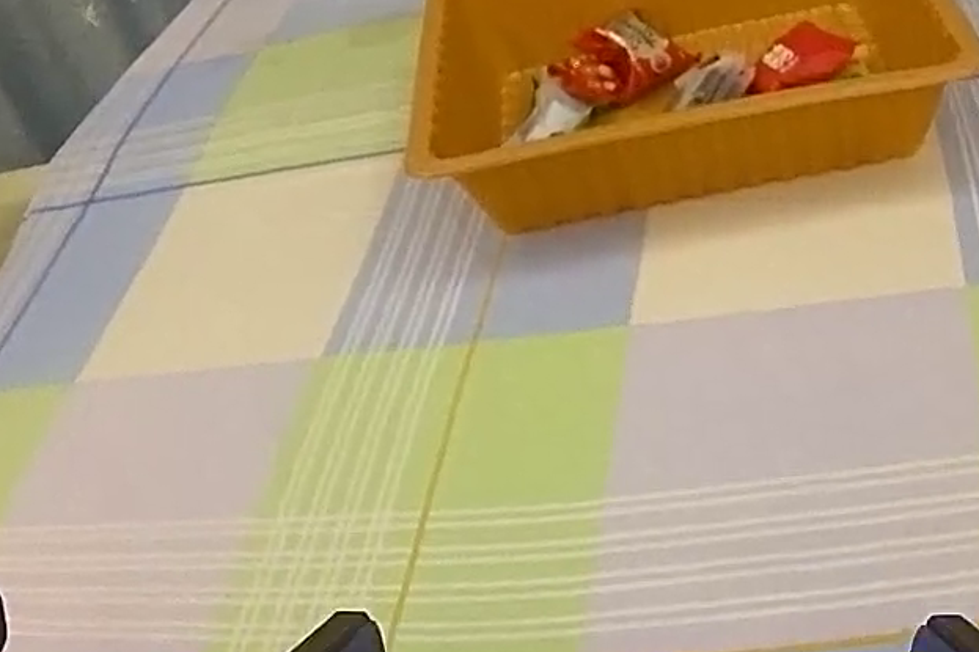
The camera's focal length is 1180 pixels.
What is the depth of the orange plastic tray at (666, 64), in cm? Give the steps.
Actual span ≈ 27.2 cm
Opposite edges: (409, 114), (958, 8)
Span in the image = sqrt((958 - 409)^2 + (114 - 8)^2) = 559 px
Distance from the camera = focal length * actual span / span in the image = 1180 * 27.2 / 559 = 57.4 cm
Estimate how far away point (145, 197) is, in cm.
68.3
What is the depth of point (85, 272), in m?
0.634
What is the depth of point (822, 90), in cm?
51.1
